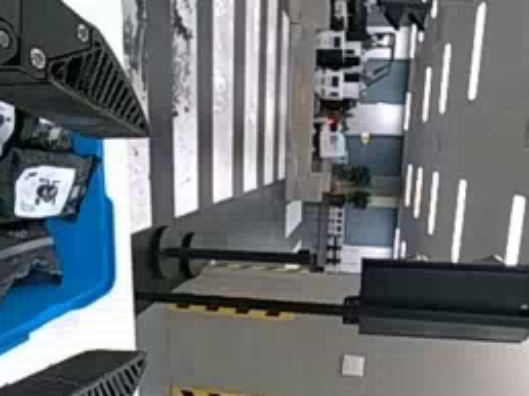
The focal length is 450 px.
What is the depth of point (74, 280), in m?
0.552
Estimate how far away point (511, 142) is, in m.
4.708
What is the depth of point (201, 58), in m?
3.060
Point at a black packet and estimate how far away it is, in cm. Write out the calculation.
Position in the image: (37, 185)
Edge pixels: (39, 150), (39, 218)
Size in pixels = 218 - 150 = 68 px
True size ~ 7.3 cm
Distance = focal length * true size / size in pixels = 450 * 7.3 / 68 = 48.3 cm
